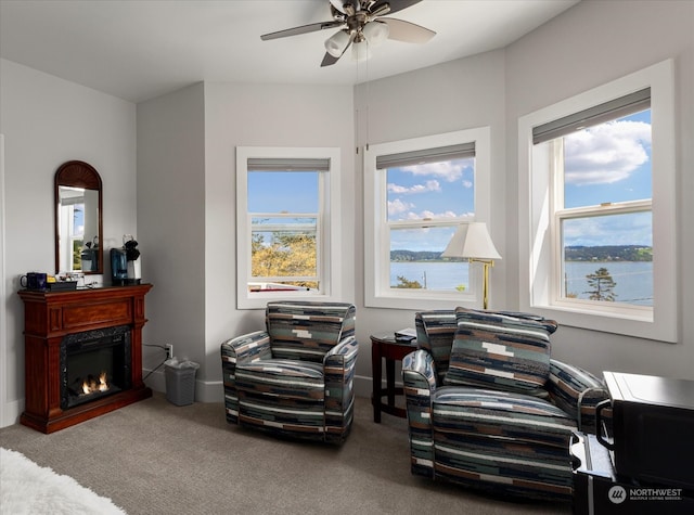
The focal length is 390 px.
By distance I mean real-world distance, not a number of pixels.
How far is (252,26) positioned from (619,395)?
115 inches

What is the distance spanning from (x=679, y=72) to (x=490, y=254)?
1.37 meters

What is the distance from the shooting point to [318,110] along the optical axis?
3.58m

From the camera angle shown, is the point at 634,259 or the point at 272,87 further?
the point at 272,87

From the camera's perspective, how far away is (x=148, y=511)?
6.26 feet

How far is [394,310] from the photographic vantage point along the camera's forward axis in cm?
347

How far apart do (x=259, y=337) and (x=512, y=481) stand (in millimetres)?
1949

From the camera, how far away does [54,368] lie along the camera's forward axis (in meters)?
2.94

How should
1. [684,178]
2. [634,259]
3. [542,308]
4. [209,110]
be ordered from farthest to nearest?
[209,110], [542,308], [634,259], [684,178]

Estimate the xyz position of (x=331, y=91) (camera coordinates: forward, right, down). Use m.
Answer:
(3.58, -0.15, -1.54)

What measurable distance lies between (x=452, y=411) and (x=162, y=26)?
3080 mm

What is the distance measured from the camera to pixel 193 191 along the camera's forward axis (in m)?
3.57

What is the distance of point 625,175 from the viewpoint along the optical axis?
243cm

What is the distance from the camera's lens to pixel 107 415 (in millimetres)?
3143

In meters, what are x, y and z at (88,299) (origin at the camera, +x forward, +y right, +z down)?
(3.13, -2.10, 0.34)

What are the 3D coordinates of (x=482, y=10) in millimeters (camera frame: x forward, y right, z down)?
(2518, 881, -1614)

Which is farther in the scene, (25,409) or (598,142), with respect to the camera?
(25,409)

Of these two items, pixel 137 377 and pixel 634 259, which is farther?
pixel 137 377

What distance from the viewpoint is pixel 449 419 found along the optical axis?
6.50 ft

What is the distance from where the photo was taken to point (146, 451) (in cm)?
252

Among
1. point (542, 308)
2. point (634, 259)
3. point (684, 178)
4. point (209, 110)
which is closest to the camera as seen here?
point (684, 178)

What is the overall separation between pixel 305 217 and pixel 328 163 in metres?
0.55

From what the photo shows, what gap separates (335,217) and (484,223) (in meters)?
1.37
